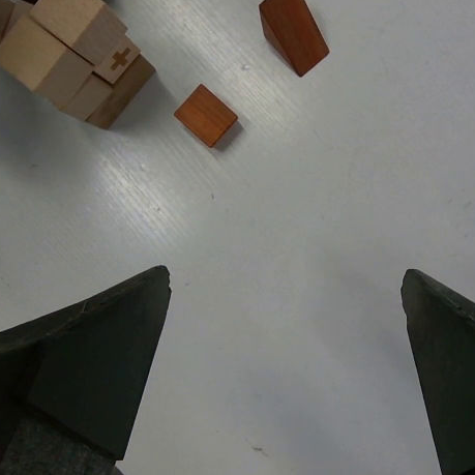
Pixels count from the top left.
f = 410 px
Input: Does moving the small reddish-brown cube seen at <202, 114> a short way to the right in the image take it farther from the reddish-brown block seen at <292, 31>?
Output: no
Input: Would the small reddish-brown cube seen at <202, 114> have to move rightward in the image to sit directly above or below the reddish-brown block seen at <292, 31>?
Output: yes
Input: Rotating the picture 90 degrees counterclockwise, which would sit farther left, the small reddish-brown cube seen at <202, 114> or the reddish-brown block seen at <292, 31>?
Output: the reddish-brown block
